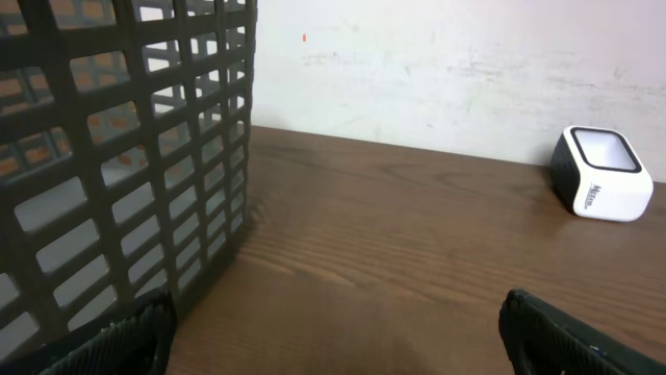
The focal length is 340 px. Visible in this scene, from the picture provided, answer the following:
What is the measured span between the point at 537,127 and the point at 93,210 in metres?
0.602

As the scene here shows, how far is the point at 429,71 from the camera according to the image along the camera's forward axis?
21.51 inches

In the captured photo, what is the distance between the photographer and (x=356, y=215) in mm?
425

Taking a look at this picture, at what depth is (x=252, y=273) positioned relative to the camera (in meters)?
0.333

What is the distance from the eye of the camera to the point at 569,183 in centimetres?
45.7

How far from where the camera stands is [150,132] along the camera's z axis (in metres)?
0.176

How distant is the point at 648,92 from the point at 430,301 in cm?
48.5

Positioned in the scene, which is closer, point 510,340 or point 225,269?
point 510,340

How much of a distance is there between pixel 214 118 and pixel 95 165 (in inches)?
4.03

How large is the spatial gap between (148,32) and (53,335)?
0.483ft

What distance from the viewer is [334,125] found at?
0.630m

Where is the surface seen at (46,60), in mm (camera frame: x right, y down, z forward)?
(-104, -46, 120)

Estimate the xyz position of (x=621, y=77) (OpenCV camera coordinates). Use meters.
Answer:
(0.421, -0.162, 0.491)

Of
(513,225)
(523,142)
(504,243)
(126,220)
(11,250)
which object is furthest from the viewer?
(523,142)

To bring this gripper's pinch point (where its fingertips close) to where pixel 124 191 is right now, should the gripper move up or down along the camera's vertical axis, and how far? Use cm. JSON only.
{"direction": "up", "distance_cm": 3.2}

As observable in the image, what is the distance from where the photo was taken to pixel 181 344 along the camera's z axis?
26.5 centimetres

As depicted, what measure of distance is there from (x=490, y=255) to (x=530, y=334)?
32.2 cm

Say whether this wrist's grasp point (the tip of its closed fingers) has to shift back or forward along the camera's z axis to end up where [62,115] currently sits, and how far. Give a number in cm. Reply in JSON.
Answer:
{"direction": "forward", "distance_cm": 3.5}

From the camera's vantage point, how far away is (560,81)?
50.9 centimetres

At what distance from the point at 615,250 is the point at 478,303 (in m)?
0.215

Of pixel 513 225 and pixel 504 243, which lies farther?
pixel 513 225

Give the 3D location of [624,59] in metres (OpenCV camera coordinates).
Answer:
(0.415, -0.184, 0.480)

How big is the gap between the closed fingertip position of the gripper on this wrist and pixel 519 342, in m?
0.049

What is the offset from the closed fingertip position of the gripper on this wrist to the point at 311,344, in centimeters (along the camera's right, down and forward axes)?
(-1.8, 9.3, 17.8)

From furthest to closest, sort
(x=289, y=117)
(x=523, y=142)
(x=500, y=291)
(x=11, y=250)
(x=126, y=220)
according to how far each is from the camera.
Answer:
(x=289, y=117) → (x=523, y=142) → (x=500, y=291) → (x=126, y=220) → (x=11, y=250)

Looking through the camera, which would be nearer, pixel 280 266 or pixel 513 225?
pixel 280 266

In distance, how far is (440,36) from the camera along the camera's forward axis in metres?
0.518
